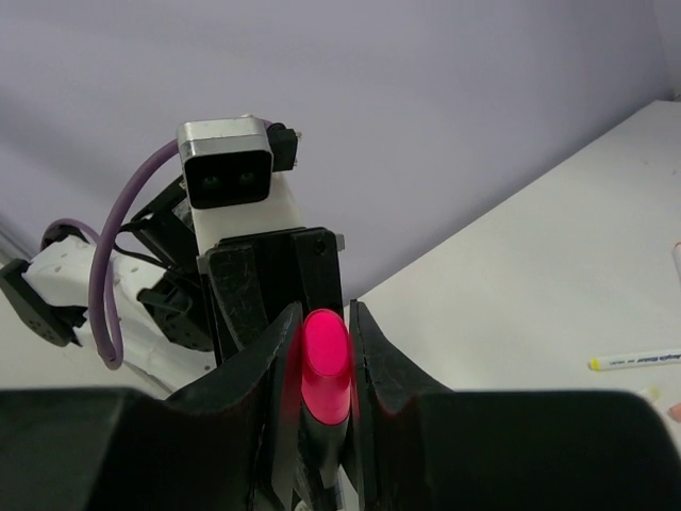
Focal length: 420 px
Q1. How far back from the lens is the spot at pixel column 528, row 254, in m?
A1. I'd estimate 0.565 metres.

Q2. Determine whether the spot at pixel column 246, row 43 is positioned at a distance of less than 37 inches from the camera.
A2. yes

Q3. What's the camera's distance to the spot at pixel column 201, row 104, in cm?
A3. Looks like 60.2 centimetres.

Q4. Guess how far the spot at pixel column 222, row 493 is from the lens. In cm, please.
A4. About 5.4 centimetres.

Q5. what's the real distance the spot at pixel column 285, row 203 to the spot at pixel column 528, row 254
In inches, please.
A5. 17.6 inches or so.

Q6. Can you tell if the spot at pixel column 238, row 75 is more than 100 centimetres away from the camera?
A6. no

